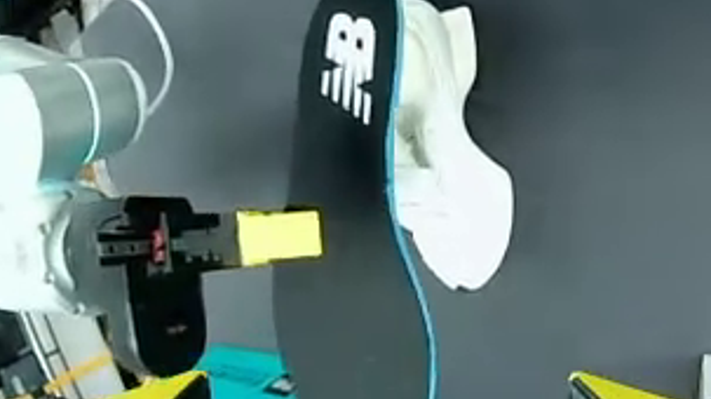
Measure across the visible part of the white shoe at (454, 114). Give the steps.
True size ≈ 26.9 cm
Opposite edges: (454, 10), (454, 287)
Apparent size = 287 - 10 = 277 px
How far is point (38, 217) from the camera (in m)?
0.296
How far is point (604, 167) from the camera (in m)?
0.429
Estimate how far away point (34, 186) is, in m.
0.323
